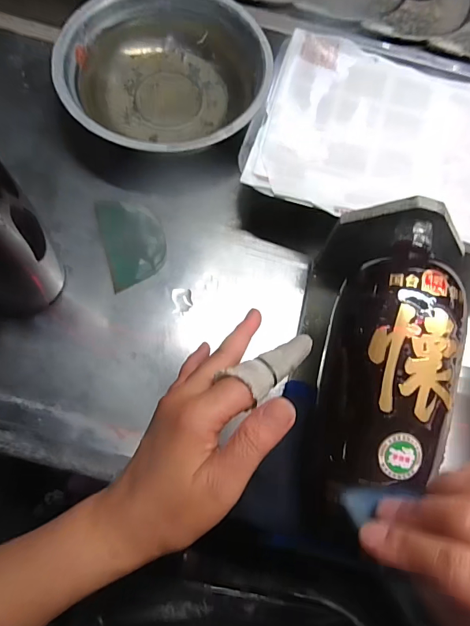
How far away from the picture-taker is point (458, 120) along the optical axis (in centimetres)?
39.5

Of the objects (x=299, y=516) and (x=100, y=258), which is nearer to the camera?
(x=299, y=516)

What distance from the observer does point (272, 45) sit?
1.365ft

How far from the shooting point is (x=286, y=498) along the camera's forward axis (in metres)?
0.274

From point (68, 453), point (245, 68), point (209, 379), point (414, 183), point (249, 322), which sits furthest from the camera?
point (245, 68)

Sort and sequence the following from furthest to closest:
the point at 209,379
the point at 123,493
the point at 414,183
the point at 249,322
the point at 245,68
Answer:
1. the point at 245,68
2. the point at 414,183
3. the point at 249,322
4. the point at 209,379
5. the point at 123,493

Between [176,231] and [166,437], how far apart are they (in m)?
0.233

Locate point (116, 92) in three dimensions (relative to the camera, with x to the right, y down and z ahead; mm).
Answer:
(-126, -232, 436)

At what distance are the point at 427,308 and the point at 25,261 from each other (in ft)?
0.990

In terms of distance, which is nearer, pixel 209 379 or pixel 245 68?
pixel 209 379

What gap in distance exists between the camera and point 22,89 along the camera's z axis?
17.75 inches

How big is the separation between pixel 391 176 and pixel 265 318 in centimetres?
17.2

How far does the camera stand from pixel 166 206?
40.9 centimetres

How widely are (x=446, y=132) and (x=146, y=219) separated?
299mm

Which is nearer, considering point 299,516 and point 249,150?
point 299,516

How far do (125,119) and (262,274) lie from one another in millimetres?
223

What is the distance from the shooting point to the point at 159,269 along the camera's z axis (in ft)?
1.260

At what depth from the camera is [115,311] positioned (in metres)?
0.370

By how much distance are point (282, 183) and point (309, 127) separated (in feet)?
0.239

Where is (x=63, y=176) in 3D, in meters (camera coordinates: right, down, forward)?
(-0.176, -0.139, 0.418)

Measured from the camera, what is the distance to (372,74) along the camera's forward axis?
407mm

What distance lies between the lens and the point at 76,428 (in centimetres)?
33.4

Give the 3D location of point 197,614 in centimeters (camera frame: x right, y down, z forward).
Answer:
(-3.0, 23.6, 29.8)
